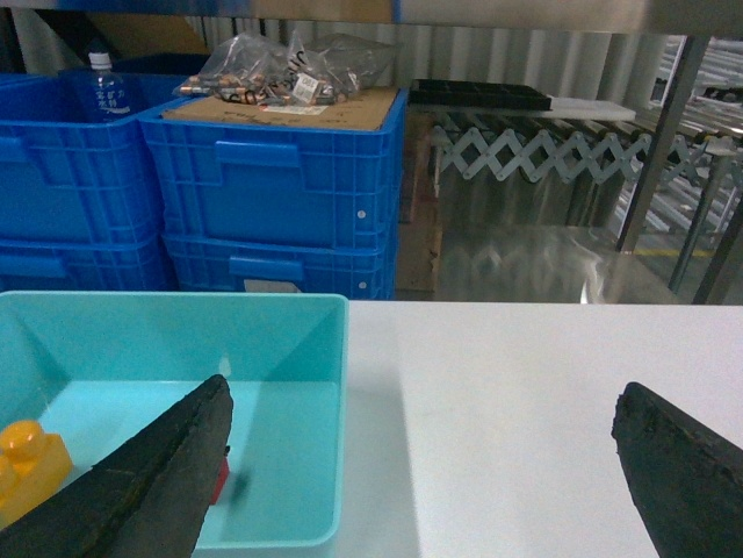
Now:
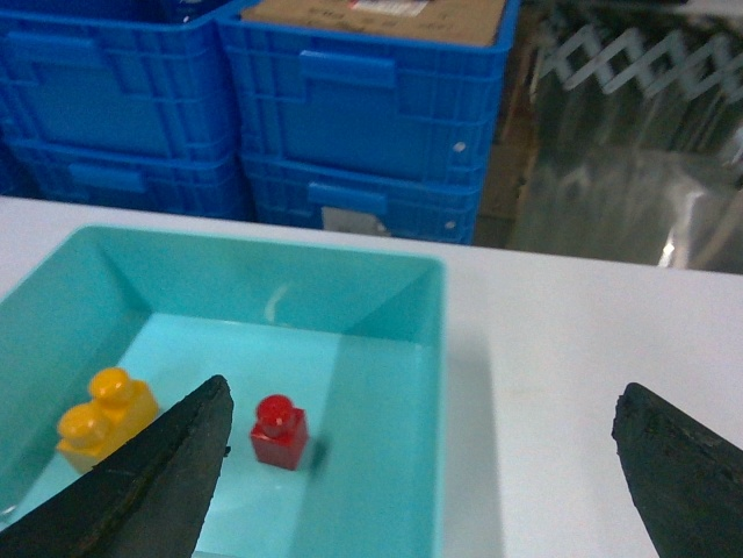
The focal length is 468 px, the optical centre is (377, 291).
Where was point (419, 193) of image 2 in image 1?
[331, 258]
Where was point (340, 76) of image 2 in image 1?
[251, 160]
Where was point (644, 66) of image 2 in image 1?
[526, 157]
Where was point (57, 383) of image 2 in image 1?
out of view
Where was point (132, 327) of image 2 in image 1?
[47, 395]
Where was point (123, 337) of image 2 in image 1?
[36, 405]
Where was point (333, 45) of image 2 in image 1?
[244, 136]
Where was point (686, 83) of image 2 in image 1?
[562, 169]
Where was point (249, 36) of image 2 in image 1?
[169, 131]
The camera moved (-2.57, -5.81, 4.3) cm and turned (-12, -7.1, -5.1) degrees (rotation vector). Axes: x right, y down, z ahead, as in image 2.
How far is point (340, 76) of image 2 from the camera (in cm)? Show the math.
Match in image 1: (251, 160)
Lens distortion: small
Without the rotation = (251, 160) rotated by (12, 7.1, 5.1) degrees = (321, 42)
Disparity in y = 42 - 76 = -34 px
Pixels from centre = 42 - 291 = -249 px
Depth = (focal length * move down - pixels from centre * move ahead) / disparity = (468 * (-5.81) - (-249) * 4.3) / (-34) = (-2719.08 - (-1070.7)) / (-34) = -1648.38 / (-34) = 48.5 cm
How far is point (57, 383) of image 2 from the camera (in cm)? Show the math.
Match in image 1: out of view, so can't triangulate
Depth ≈ 37.3 cm
